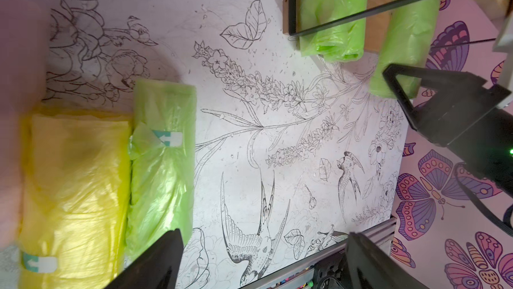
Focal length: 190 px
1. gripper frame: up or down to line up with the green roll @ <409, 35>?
up
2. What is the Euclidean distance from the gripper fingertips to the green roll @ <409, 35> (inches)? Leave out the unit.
10.7
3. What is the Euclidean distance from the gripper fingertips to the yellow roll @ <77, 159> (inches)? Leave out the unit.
4.7
